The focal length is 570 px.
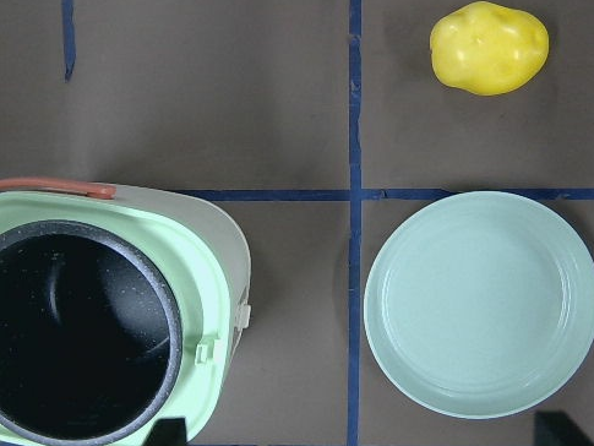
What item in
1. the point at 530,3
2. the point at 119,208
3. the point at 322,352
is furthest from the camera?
the point at 322,352

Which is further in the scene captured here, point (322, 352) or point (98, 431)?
point (322, 352)

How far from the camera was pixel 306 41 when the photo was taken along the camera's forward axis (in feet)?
1.557

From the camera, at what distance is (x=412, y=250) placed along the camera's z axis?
48.0 centimetres

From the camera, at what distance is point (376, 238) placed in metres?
0.496

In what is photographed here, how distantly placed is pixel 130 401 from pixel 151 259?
10.5 cm

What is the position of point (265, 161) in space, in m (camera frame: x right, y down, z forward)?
(-0.028, -0.054, 0.492)

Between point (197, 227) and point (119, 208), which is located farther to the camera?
point (197, 227)

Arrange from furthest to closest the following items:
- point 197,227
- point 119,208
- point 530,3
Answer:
point 530,3
point 197,227
point 119,208

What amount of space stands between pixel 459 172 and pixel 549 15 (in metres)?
0.147

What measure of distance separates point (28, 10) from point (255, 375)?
37.4cm

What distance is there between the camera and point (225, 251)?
0.385 meters

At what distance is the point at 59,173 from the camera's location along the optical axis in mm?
505

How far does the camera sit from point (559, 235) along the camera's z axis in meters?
0.468

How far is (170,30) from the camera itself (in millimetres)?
481

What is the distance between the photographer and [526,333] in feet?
1.607

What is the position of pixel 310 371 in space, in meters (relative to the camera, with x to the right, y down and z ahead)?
(0.012, 0.136, 0.518)

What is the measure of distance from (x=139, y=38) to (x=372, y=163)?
225 millimetres

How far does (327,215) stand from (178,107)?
0.521 ft

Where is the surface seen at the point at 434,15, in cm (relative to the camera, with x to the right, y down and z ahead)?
(11.4, -17.3, 46.4)

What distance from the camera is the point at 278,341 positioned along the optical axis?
516 mm

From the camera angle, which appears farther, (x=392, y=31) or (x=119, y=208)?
(x=392, y=31)

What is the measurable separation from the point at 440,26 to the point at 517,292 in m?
0.233
